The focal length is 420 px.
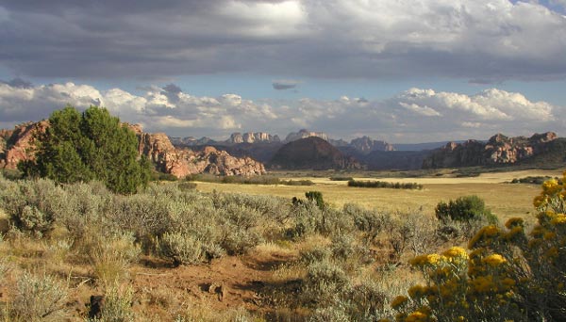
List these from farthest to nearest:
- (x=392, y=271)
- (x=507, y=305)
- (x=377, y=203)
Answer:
(x=377, y=203) → (x=392, y=271) → (x=507, y=305)

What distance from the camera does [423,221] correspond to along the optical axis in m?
13.3

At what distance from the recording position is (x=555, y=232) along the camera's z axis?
4.30 meters

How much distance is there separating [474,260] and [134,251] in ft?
20.7

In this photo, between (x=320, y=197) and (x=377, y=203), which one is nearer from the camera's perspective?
(x=320, y=197)

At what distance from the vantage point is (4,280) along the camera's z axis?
20.0 feet

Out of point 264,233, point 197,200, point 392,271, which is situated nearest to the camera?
point 392,271

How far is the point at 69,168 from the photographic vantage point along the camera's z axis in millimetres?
22922

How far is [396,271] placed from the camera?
9273 millimetres

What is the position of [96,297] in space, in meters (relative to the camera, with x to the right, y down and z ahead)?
(-2.61, 1.91, 5.89)

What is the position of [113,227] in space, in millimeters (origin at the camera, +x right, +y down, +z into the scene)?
(-4193, 1647, 10391)

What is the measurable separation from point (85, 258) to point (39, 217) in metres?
2.79

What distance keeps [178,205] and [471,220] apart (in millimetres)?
11675

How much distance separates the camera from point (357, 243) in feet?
36.9

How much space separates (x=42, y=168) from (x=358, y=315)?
75.6ft

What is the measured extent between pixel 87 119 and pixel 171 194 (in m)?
11.4

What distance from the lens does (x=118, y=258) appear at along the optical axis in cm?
799

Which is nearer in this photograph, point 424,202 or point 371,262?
point 371,262

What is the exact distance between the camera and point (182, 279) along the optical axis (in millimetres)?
7879

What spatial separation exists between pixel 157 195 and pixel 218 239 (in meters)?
8.00

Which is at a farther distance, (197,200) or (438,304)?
(197,200)

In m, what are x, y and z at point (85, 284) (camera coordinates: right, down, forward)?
(-3.24, 2.03, 6.88)

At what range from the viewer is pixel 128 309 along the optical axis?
5.62 m
